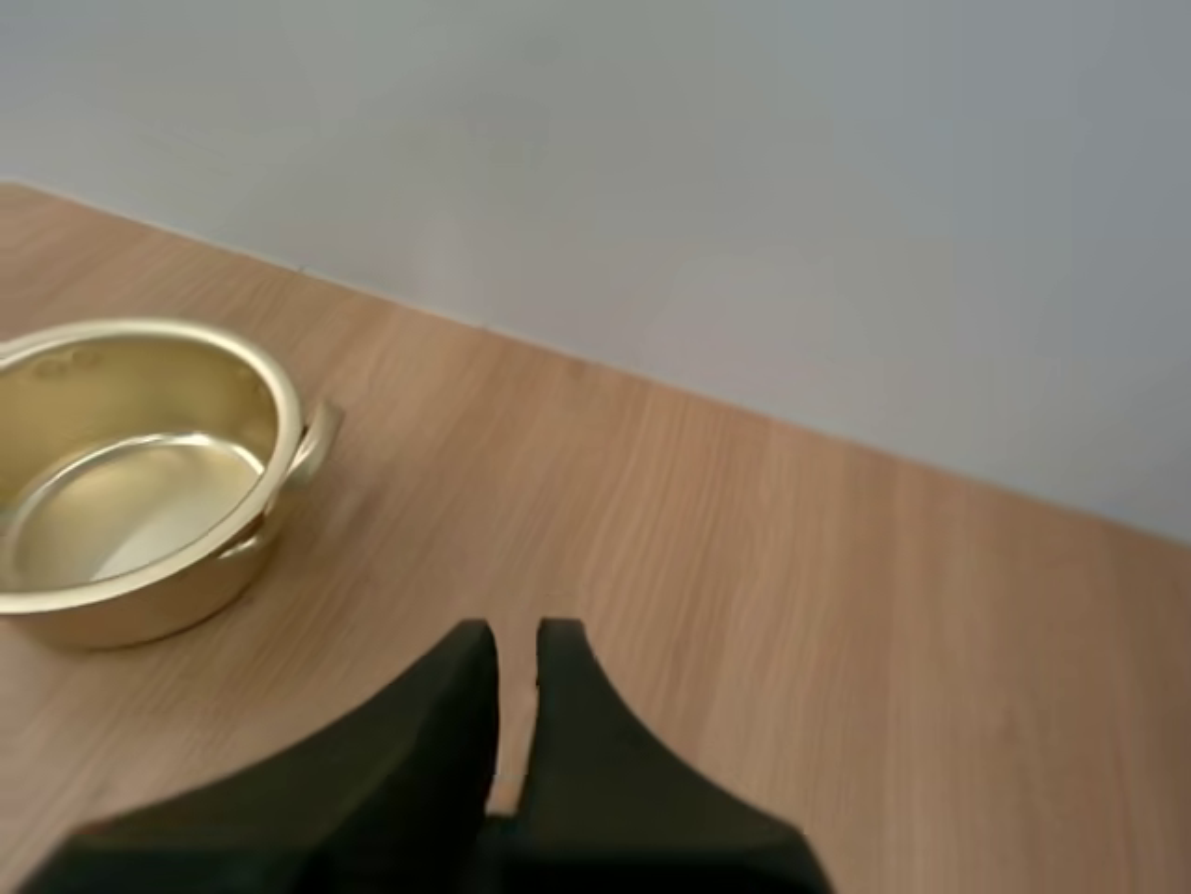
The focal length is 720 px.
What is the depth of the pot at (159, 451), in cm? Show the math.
Real size ≈ 14.7 cm
Opposite edges: (171, 321), (171, 632)
Size in pixels = 632 - 321 = 311 px
Depth = focal length × real size / size in pixels = 720 × 14.7 / 311 = 34.0 cm
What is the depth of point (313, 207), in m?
0.459
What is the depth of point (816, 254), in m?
0.378
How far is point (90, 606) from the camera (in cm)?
25.8
